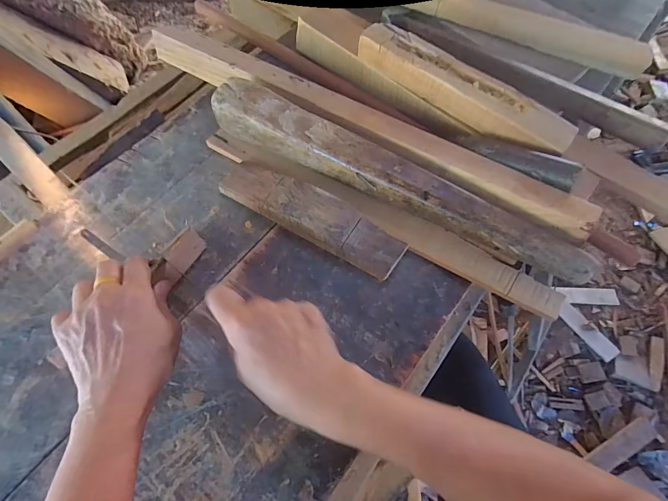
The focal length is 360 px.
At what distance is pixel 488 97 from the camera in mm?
393

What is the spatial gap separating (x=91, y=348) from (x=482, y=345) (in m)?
0.97

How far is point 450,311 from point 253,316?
0.19 meters

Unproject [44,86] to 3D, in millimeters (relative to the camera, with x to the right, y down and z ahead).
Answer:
(-1008, -569, 1264)

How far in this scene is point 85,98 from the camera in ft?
4.48

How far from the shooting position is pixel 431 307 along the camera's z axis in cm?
35.4

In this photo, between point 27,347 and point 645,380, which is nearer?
point 27,347

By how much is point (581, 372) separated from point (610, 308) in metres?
0.22

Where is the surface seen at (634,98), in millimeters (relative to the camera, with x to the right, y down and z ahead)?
(1214, -612, 1469)

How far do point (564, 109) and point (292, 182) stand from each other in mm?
340

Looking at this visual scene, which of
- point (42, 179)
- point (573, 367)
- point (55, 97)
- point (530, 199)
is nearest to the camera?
point (530, 199)

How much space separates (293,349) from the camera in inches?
10.24

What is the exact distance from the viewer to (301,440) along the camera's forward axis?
30.5 centimetres

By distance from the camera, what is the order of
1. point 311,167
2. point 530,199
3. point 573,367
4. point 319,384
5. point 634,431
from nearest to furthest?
1. point 319,384
2. point 530,199
3. point 311,167
4. point 634,431
5. point 573,367

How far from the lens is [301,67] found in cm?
51.7

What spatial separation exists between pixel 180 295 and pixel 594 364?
3.502ft

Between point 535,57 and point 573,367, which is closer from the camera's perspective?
point 535,57

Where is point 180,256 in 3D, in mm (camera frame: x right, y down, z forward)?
(-150, 6, 356)

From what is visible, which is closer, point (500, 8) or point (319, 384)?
point (319, 384)

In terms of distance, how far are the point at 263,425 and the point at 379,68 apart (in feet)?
1.33

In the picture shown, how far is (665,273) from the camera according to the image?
1082 mm

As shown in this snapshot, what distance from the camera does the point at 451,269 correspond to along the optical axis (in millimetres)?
361

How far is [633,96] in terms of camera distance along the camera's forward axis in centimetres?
150.0
